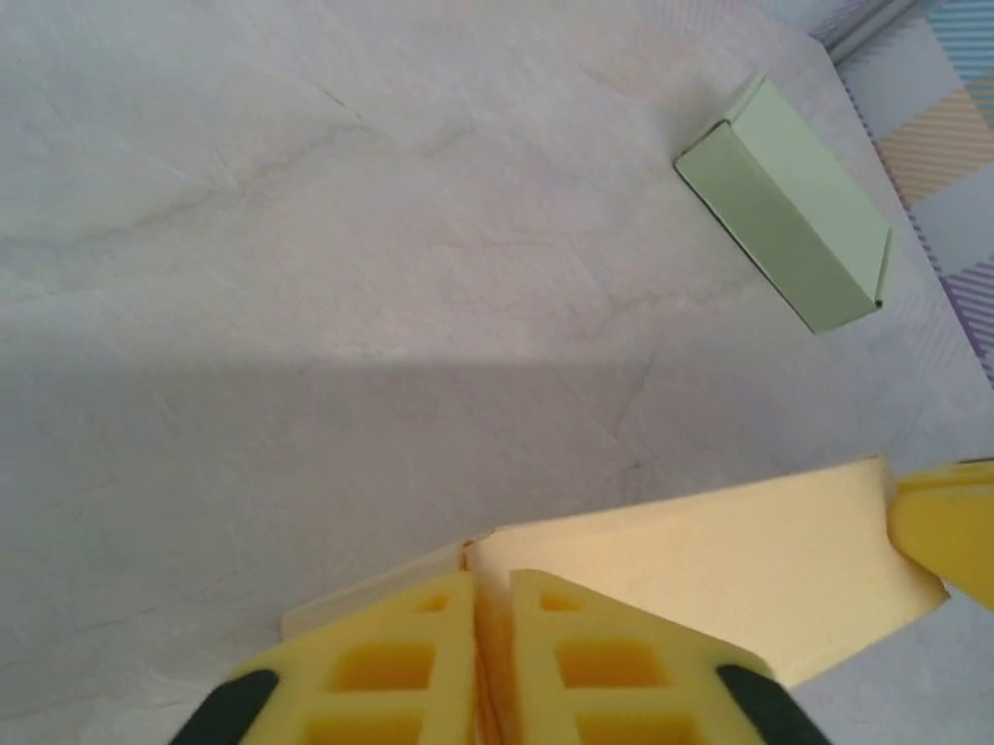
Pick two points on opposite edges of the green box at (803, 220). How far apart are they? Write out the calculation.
Physical size ≈ 14.8 cm
Edges: (719, 121), (877, 307)
Size in pixels = √((877 - 719)² + (307 - 121)²) = 244 px
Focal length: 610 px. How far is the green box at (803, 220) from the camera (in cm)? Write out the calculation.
Depth = focal length × physical size / size in pixels = 610 × 14.8 / 244 = 37.0 cm
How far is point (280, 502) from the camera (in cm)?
18.0
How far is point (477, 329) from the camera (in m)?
0.247
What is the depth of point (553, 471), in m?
0.240
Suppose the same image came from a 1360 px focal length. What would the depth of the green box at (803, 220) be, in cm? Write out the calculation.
Depth = focal length × physical size / size in pixels = 1360 × 14.8 / 244 = 82.5 cm
